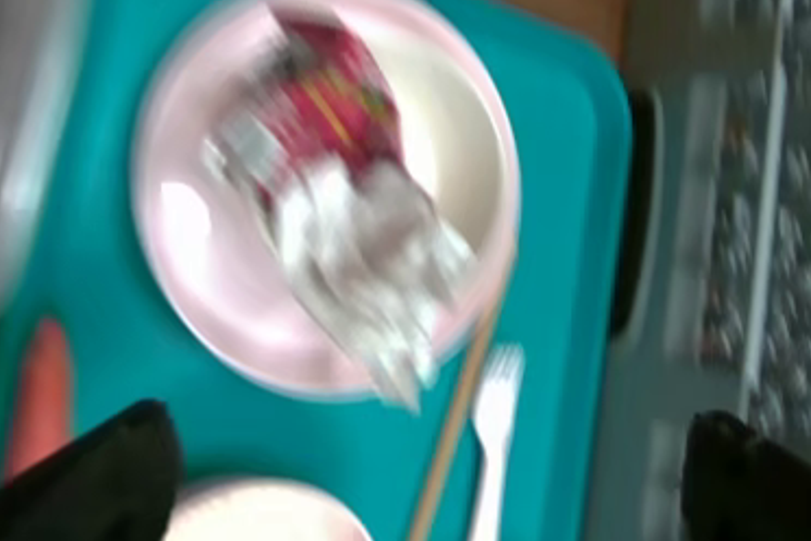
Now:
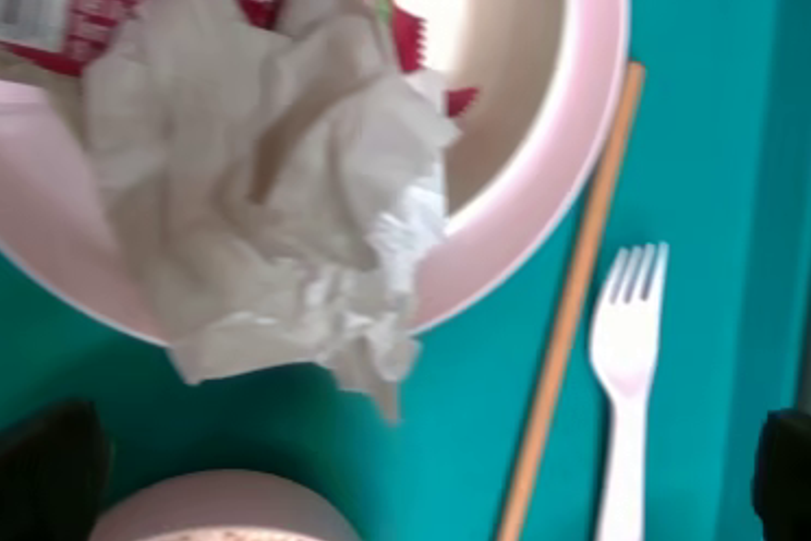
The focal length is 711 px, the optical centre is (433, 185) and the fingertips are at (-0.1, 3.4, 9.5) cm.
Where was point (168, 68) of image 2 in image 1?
[319, 205]
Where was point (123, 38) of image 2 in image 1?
[292, 184]
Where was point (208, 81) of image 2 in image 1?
[335, 213]
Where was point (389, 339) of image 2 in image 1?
[422, 353]
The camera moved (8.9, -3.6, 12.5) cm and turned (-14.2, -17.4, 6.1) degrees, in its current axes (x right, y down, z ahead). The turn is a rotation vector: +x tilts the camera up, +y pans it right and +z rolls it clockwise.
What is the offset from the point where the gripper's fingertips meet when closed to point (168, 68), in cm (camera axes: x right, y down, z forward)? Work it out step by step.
Same point in image 1: (319, 205)
Lens distortion: small
With the camera's turn undone = (319, 205) rotated by (14.2, 17.4, -6.1) degrees = (530, 26)
Shift in x = 530 - 168 = 362 px
Pixels from centre = 530 - 433 = 97 px
Depth = (focal length * move right - pixels from centre * move ahead) / shift = (711 * 8.9 - 97 * 12.5) / 362 = (6327.9 - 1212.5) / 362 = 5115.4 / 362 = 14.1 cm
Right of the camera = (x - centre x) * depth / focal length = (168 - 433) * 14.1 / 711 = -5.3 cm
Down from the camera = (y - centre y) * depth / focal length = (68 - 185) * 14.1 / 711 = -2.3 cm
From the fingertips = (right, down, depth) - fingertips = (-5.3, -2.3, 14.1) - (-0.1, 3.4, 9.5) = (-5.2, -5.7, 4.6) cm
Between the fingers? no
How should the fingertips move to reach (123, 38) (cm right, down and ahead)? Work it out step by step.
Same point in image 1: (292, 184)
Lens distortion: small
With the camera's turn undone = (292, 184) rotated by (14.2, 17.4, -6.1) degrees = (501, 8)
Shift in x = 501 - 123 = 378 px
Pixels from centre = 501 - 433 = 68 px
Depth = (focal length * move right - pixels from centre * move ahead) / shift = (711 * 8.9 - 68 * 12.5) / 378 = (6327.9 - 850) / 378 = 5477.9 / 378 = 14.5 cm
Right of the camera = (x - centre x) * depth / focal length = (123 - 433) * 14.5 / 711 = -6.3 cm
Down from the camera = (y - centre y) * depth / focal length = (38 - 185) * 14.5 / 711 = -3.0 cm
From the fingertips = (right, down, depth) - fingertips = (-6.3, -3.0, 14.5) - (-0.1, 3.4, 9.5) = (-6.2, -6.4, 5.0) cm
Between the fingers? no
